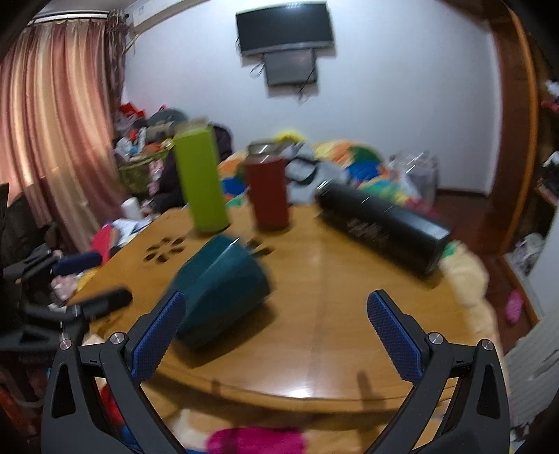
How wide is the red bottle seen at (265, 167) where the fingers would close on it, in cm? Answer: About 5.5 cm
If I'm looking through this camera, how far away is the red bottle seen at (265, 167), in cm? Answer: About 27.7 cm
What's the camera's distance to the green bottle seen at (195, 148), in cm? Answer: About 27.6 cm
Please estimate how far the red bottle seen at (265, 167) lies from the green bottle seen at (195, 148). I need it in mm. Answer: About 105 mm
